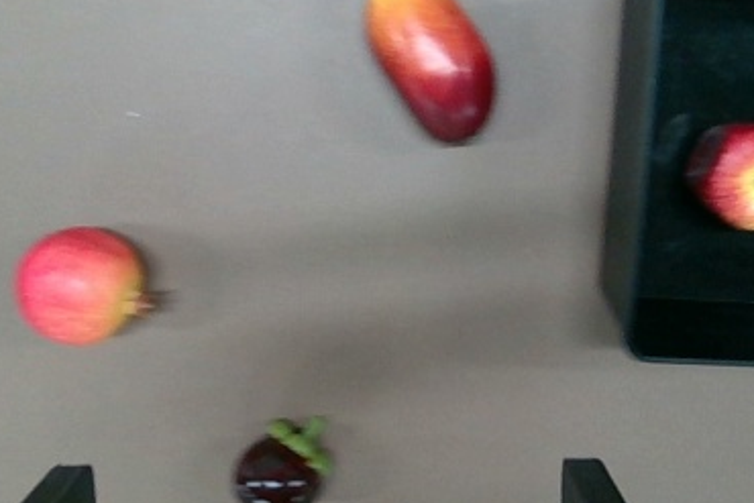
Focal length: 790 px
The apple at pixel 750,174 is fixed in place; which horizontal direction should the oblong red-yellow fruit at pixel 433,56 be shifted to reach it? right
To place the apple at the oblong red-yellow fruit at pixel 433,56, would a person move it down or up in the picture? up
